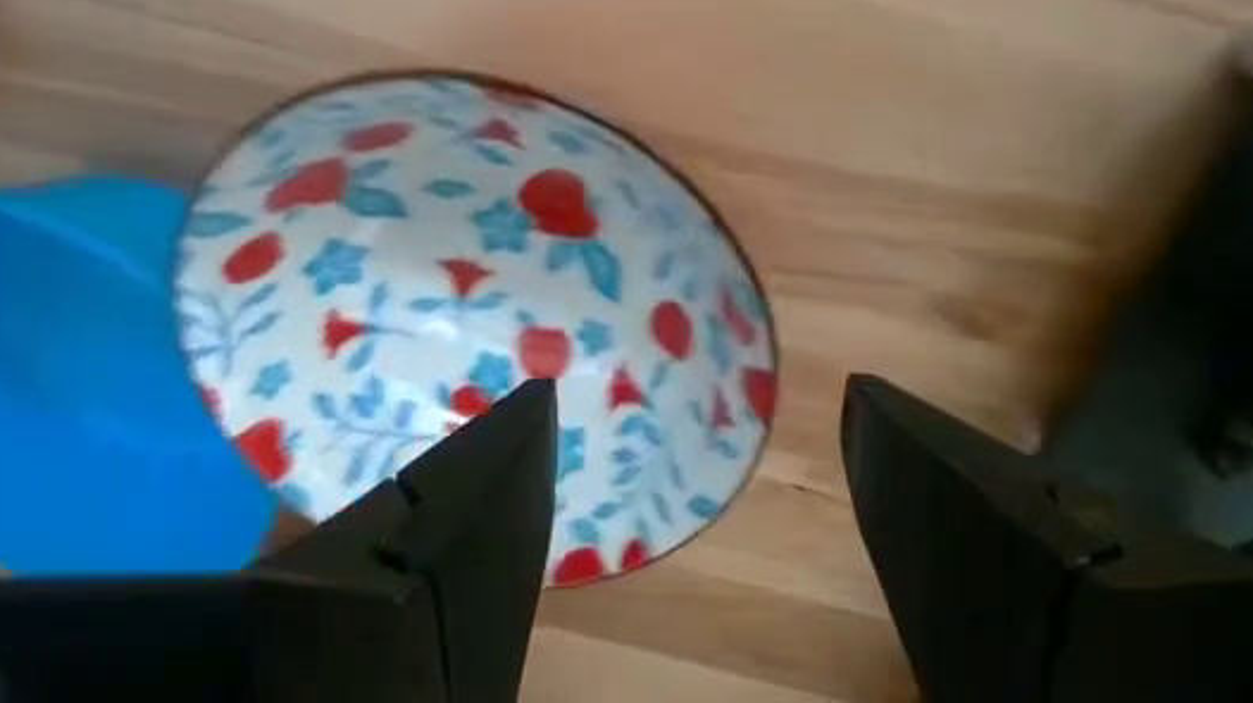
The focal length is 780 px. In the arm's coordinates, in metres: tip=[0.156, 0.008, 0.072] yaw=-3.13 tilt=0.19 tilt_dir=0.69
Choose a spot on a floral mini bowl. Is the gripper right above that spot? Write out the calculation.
Floral mini bowl: pixel (449, 246)
Going straight down, the gripper lands at: (736, 179)
Error right in the picture ~ -0.071 m
Error up in the picture ~ -0.017 m
Picture right, in the arm's axes = (cos(yaw), sin(yaw)) = (cos(-3.13), sin(-3.13)) = (-1.000, -0.012)
Picture up, in the arm's axes = (-sin(yaw), cos(yaw)) = (0.012, -1.000)
Move = error right * picture right + error up * picture up = -0.071 * (-1.000, -0.012) + (-0.017) * (0.012, -1.000) = (0.071, 0.018) m
New position = tip + move = (0.156, 0.008) + (0.071, 0.018) = (0.227, 0.026) m
Length of the move = sqrt(0.071**2 + 0.018**2) = 0.073 m
Lined up (within 0.02 m)? 0.073 >= 0.02, so no
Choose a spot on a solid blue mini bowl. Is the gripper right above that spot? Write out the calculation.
Solid blue mini bowl: pixel (46, 444)
Going straight down, the gripper lands at: (736, 179)
Error right in the picture ~ -0.206 m
Error up in the picture ~ -0.090 m
Picture right, in the arm's axes = (cos(yaw), sin(yaw)) = (cos(-3.13), sin(-3.13)) = (-1.000, -0.012)
Picture up, in the arm's axes = (-sin(yaw), cos(yaw)) = (0.012, -1.000)
Move = error right * picture right + error up * picture up = -0.206 * (-1.000, -0.012) + (-0.090) * (0.012, -1.000) = (0.205, 0.092) m
New position = tip + move = (0.156, 0.008) + (0.205, 0.092) = (0.361, 0.100) m
Length of the move = sqrt(0.205**2 + 0.092**2) = 0.225 m
Lined up (within 0.02 m)? 0.225 >= 0.02, so no
